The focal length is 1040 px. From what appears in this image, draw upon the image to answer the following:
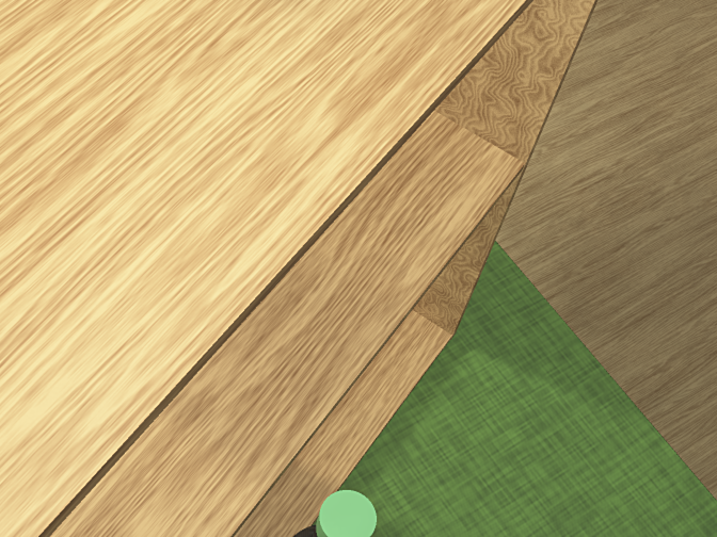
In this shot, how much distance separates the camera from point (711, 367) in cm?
181.5

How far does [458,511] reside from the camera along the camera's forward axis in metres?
0.796

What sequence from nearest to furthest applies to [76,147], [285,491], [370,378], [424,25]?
[76,147], [424,25], [285,491], [370,378]

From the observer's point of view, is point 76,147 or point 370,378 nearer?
point 76,147

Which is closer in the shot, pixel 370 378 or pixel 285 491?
pixel 285 491

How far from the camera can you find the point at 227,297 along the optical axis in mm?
332

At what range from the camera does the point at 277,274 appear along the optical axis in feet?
1.119

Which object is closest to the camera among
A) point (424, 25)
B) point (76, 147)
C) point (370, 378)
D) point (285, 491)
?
point (76, 147)

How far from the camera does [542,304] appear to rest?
35.96 inches

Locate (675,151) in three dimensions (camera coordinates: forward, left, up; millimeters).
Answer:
(2088, -632, 233)

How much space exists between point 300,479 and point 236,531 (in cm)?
26.0

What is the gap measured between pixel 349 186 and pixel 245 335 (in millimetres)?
240

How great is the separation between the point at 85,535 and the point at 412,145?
12.65 inches

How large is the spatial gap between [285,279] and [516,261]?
131.6cm

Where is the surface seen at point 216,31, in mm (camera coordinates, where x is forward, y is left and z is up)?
(397, 55, 91)

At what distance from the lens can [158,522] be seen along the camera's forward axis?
520mm

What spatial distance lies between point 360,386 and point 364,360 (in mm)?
252

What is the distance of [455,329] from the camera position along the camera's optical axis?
86.6 centimetres

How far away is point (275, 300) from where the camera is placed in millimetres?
602

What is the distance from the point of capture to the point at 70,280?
0.328m

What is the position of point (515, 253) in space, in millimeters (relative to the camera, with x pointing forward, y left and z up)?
(1895, -286, 28)

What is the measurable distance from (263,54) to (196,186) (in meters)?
0.068

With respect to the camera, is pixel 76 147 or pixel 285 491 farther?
pixel 285 491
